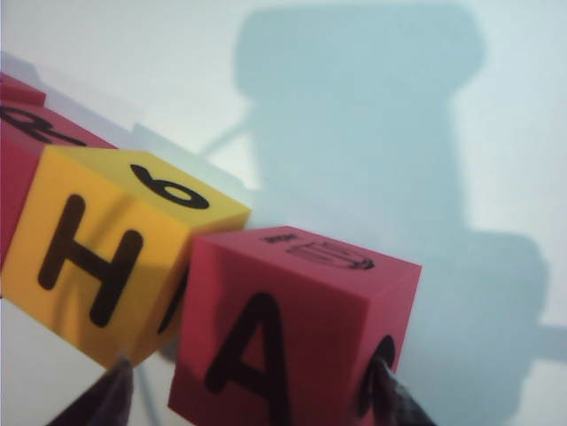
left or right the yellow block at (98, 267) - Left.
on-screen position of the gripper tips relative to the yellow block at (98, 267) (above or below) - Below.
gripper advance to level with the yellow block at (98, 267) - 2.7 cm.
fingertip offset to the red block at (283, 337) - Right: 0.8 cm, up: 0.8 cm, forward: 0.3 cm.
